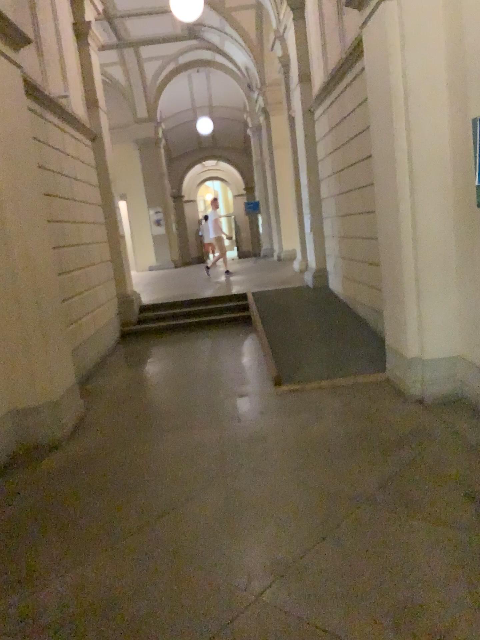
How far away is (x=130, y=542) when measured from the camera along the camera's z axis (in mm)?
2623

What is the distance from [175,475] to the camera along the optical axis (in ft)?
10.8

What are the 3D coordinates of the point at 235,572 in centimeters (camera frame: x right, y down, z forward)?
(-3, 109, 230)

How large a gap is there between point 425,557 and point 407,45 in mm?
3215

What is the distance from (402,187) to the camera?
152 inches

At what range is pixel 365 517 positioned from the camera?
102 inches

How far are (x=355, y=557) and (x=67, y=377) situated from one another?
2.79 m

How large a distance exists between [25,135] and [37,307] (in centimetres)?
128

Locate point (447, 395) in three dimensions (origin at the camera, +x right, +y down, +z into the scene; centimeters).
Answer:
(156, 58, 405)

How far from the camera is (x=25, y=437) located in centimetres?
396

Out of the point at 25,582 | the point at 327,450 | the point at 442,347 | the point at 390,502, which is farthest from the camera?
the point at 442,347

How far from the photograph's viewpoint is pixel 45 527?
9.41 feet

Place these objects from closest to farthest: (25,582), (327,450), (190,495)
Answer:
1. (25,582)
2. (190,495)
3. (327,450)

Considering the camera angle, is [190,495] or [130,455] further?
[130,455]

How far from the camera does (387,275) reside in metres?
4.15

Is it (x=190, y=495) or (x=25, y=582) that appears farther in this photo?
(x=190, y=495)

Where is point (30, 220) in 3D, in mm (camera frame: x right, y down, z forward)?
(-1563, -727, 3975)

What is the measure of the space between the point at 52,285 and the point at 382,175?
105 inches

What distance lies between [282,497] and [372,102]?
295 cm

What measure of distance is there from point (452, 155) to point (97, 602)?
338 centimetres

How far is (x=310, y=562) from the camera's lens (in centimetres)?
231

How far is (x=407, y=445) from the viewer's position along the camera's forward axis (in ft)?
10.9
